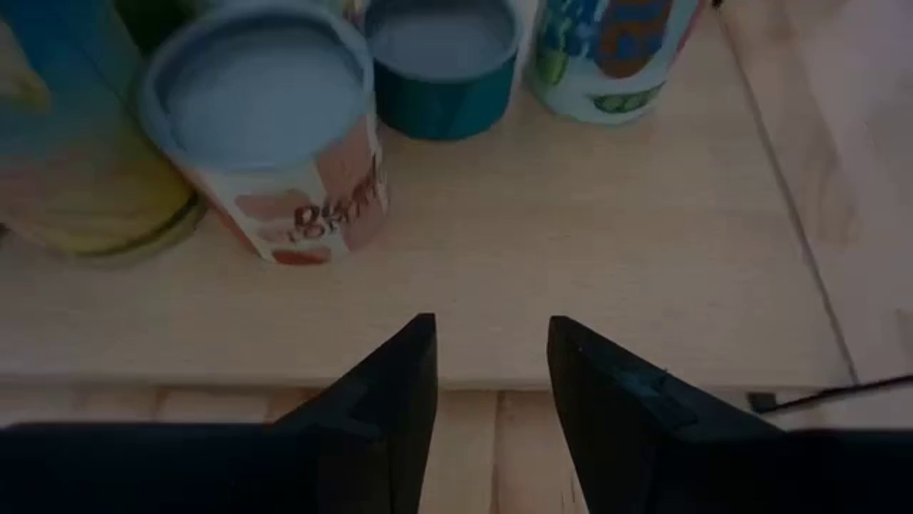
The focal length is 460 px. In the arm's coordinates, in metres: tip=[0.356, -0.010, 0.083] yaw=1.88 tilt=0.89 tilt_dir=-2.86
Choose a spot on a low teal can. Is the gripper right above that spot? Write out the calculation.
Low teal can: pixel (442, 42)
Where the gripper would land: (478, 422)
Offset right in the image ≈ -0.017 m
Offset up in the image ≈ 0.134 m
Image right, in the arm's axes = (cos(yaw), sin(yaw)) = (cos(1.88), sin(1.88)) = (-0.304, 0.953)
Image up, in the arm's axes = (-sin(yaw), cos(yaw)) = (-0.953, -0.304)
Move = offset right × image right + offset up × image up = -0.017 × (-0.304, 0.953) + 0.134 × (-0.953, -0.304) = (-0.123, -0.057) m
Goal = tip + move = (0.356, -0.010) + (-0.123, -0.057) = (0.233, -0.067) m
Length of the move = √((-0.123)² + (-0.057)²) = 0.136 m
Lined up (within 0.02 m)? 0.136 ≥ 0.02, so no
